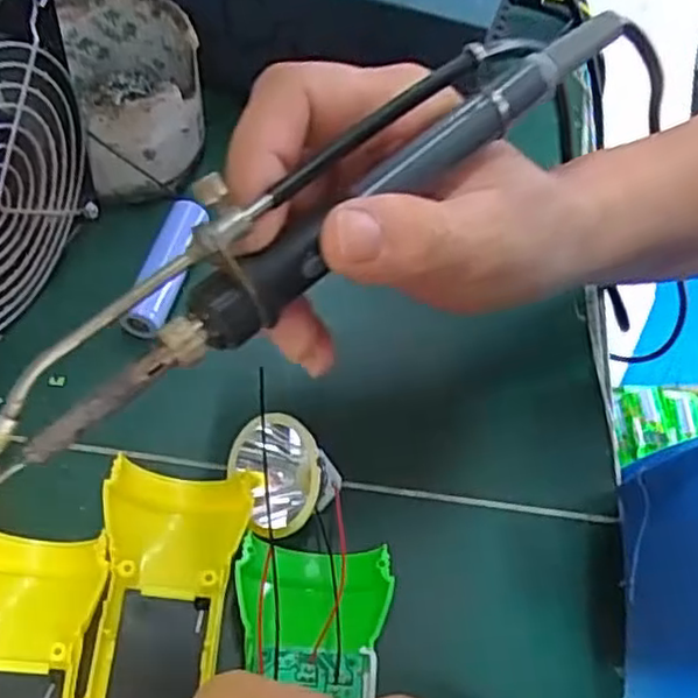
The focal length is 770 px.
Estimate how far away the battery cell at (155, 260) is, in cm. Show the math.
Edge pixels: (192, 200), (137, 338)
Real size ≈ 6.5 cm
Apparent size = √((192 - 137)² + (338 - 200)²) = 149 px
Depth = focal length × real size / apparent size = 770 × 6.5 / 149 = 33.6 cm
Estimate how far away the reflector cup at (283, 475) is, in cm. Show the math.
Edge pixels: (244, 426), (309, 519)
Real size ≈ 4.2 cm
Apparent size = √((309 - 244)² + (519 - 426)²) = 113 px
Depth = focal length × real size / apparent size = 770 × 4.2 / 113 = 28.6 cm
